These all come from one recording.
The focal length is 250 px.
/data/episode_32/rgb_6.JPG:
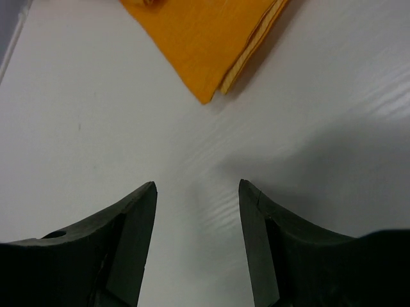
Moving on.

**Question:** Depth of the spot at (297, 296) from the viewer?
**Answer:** approximately 2.5in

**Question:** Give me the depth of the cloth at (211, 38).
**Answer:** approximately 6.7in

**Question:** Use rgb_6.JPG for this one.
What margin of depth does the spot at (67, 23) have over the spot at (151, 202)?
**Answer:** approximately 5.9in

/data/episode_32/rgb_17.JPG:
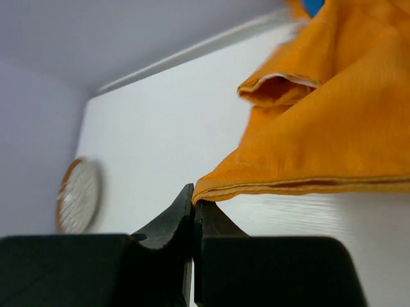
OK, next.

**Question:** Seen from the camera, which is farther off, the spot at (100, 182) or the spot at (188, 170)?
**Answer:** the spot at (100, 182)

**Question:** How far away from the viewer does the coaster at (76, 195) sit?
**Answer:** approximately 27.3in

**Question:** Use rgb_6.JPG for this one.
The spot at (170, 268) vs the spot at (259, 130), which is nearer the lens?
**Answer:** the spot at (259, 130)

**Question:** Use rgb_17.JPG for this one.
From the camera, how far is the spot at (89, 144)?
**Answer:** approximately 28.9in

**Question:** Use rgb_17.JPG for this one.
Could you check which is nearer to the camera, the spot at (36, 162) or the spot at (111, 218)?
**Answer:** the spot at (111, 218)

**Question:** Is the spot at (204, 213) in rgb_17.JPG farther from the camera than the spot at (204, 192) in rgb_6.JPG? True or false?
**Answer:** false

